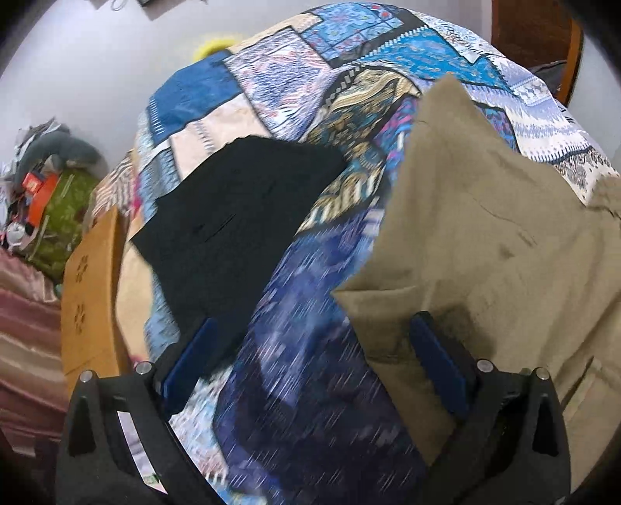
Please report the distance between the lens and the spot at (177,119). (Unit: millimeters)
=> ~354 millimeters
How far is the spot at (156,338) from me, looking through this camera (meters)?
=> ~0.21 meters
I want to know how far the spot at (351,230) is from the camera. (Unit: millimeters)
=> ~150 millimeters
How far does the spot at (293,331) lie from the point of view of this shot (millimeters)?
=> ~136 millimeters
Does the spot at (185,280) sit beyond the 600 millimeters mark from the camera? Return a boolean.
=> false
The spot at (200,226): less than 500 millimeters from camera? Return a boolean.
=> true
